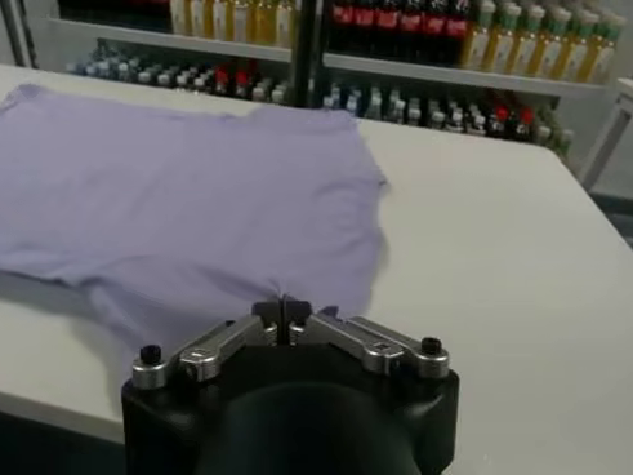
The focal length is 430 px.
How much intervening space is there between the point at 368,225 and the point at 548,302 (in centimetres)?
18.0

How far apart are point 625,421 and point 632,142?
7.506ft

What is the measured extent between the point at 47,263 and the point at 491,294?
0.382m

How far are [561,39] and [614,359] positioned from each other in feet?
4.322

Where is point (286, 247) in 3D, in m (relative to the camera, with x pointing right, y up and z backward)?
(-0.029, -0.009, -0.404)

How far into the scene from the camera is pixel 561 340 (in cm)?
35.5

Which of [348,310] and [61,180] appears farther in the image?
[61,180]

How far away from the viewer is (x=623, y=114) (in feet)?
4.047

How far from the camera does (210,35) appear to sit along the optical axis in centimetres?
145.7

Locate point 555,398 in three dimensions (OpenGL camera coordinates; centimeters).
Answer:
(16.8, -11.3, -30.8)

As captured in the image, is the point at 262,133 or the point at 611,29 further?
the point at 611,29

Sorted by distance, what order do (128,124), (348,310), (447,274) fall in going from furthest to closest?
1. (128,124)
2. (447,274)
3. (348,310)

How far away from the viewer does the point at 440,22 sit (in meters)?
1.359

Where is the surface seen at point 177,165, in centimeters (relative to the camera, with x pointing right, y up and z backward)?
(-16.9, 8.6, -51.0)

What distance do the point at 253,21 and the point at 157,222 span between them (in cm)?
123.2

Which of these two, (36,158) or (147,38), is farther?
(147,38)

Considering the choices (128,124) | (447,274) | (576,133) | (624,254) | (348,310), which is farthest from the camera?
(576,133)

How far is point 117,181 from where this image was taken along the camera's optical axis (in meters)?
0.463

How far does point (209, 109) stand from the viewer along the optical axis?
0.683 m

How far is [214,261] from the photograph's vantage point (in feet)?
1.220

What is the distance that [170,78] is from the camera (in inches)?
61.65

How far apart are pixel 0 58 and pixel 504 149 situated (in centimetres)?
263.4

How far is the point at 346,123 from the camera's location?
2.215 feet
